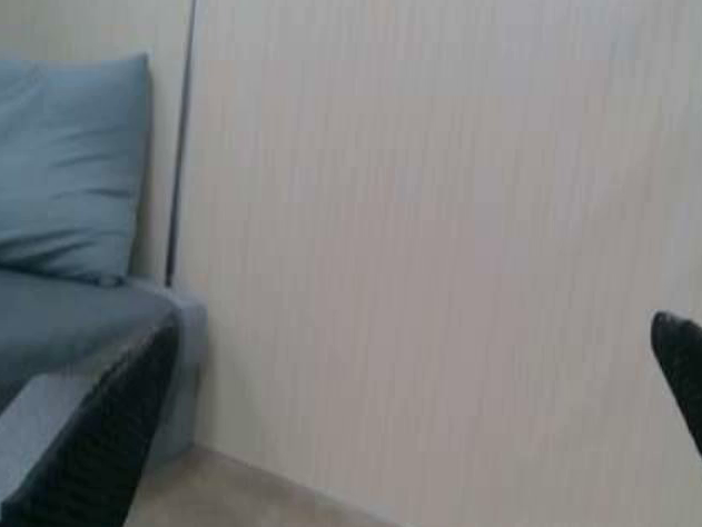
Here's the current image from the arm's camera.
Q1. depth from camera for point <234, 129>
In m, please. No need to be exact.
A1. 1.3 metres

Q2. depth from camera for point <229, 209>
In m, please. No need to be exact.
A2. 1.3 metres

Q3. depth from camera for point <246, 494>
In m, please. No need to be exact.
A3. 1.2 metres

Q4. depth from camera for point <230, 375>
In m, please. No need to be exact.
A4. 1.3 metres

